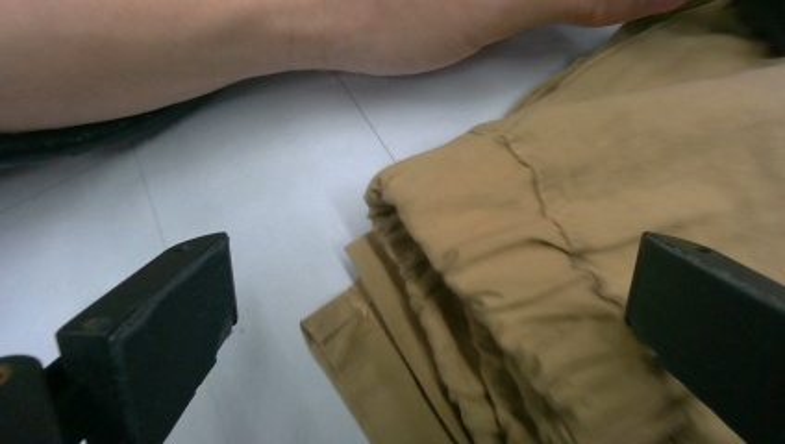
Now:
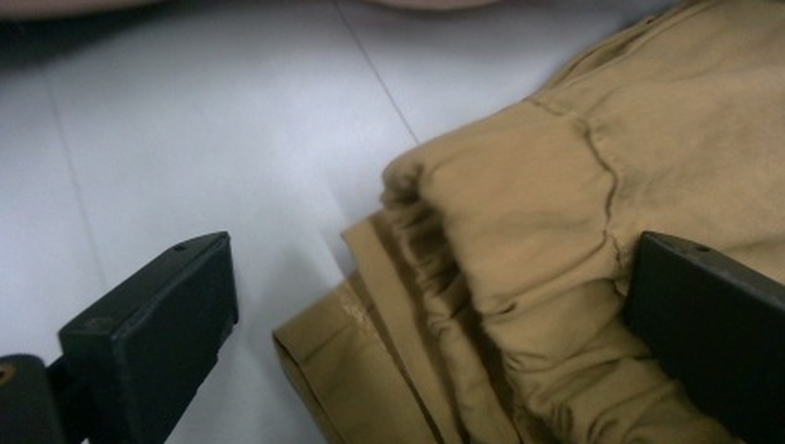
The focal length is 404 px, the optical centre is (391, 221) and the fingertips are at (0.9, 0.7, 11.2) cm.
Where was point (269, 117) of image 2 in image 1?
[292, 166]
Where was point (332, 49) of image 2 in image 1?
[337, 111]
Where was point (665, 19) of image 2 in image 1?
[590, 59]
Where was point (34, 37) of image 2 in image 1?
[130, 128]
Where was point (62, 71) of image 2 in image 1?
[147, 149]
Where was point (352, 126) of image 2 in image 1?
[354, 167]
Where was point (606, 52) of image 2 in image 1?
[547, 89]
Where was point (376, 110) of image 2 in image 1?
[372, 153]
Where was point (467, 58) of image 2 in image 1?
[442, 105]
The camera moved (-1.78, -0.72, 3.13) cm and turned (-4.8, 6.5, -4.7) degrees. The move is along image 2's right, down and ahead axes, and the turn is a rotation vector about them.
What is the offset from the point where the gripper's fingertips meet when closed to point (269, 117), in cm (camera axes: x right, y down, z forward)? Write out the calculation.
Match in image 1: (292, 166)
Lens distortion: small
With the camera's turn undone = (292, 166) rotated by (4.8, -6.5, 4.7) degrees = (246, 118)
Disparity in x = 246 - 269 = -23 px
Pixels from centre = 246 - 391 = -145 px
Depth = (focal length * move right - pixels from centre * move ahead) / disparity = (404 * (-1.78) - (-145) * 3.13) / (-23) = (-719.12 - (-453.85)) / (-23) = -265.27 / (-23) = 11.5 cm
Right of the camera = (x - centre x) * depth / focal length = (269 - 391) * 11.5 / 404 = -3.5 cm
Down from the camera = (y - centre y) * depth / focal length = (117 - 221) * 11.5 / 404 = -3.0 cm
Offset = (right, down, depth) - fingertips = (-3.5, -3.0, 11.5) - (0.9, 0.7, 11.2) = (-4.4, -3.7, 0.3) cm
If I closed now, would that point be between the fingertips? no
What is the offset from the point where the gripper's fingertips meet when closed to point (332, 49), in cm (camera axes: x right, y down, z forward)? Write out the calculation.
Match in image 1: (337, 111)
Lens distortion: small
With the camera's turn undone = (337, 111) rotated by (4.8, -6.5, 4.7) degrees = (298, 65)
Disparity in x = 298 - 332 = -34 px
Pixels from centre = 298 - 391 = -93 px
Depth = (focal length * move right - pixels from centre * move ahead) / disparity = (404 * (-1.78) - (-93) * 3.13) / (-34) = (-719.12 - (-291.09)) / (-34) = -428.03 / (-34) = 12.6 cm
Right of the camera = (x - centre x) * depth / focal length = (332 - 391) * 12.6 / 404 = -1.8 cm
Down from the camera = (y - centre y) * depth / focal length = (49 - 221) * 12.6 / 404 = -5.4 cm
Offset = (right, down, depth) - fingertips = (-1.8, -5.4, 12.6) - (0.9, 0.7, 11.2) = (-2.7, -6.1, 1.4) cm
If I closed now, would that point be between the fingertips? no
